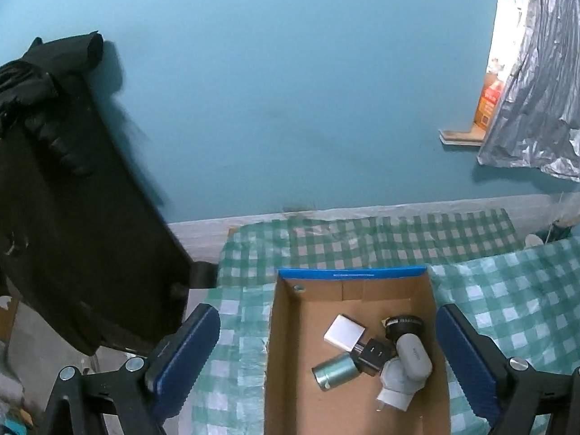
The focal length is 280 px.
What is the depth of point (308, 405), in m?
0.37
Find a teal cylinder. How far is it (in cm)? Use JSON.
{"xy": [334, 371], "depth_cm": 36.9}
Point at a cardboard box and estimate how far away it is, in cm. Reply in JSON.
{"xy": [282, 374], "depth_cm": 38.1}
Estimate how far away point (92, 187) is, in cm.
56.3
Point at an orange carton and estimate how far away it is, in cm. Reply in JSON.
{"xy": [489, 100], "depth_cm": 68.6}
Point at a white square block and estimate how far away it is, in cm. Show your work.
Pixel: (344, 332)
Edge pixels: (330, 325), (358, 342)
Size in the image = sqrt((358 - 330)^2 + (342 - 325)^2) = 33 px
True size ≈ 5.2 cm
Depth = focal length * true size / size in the image = 280 * 5.2 / 33 = 44.1 cm
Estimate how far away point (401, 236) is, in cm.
97.5
